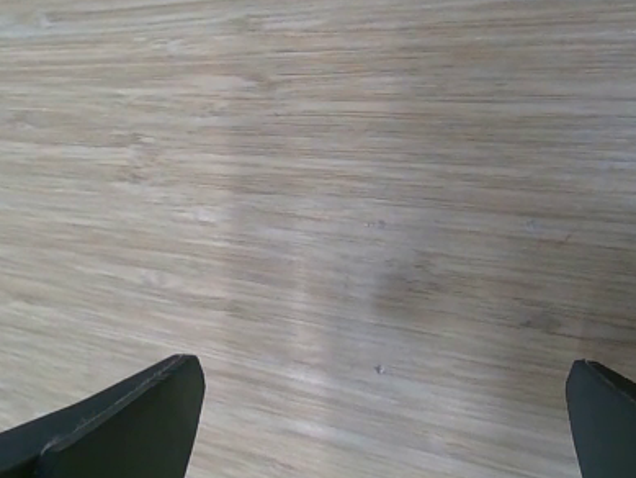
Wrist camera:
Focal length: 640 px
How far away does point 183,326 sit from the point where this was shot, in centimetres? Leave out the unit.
22.0

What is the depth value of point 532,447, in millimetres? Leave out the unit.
157

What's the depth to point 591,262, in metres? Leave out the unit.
0.144

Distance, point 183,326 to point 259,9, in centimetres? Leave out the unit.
10.3

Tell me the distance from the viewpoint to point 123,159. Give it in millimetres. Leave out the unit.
226

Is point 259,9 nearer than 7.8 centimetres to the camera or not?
no

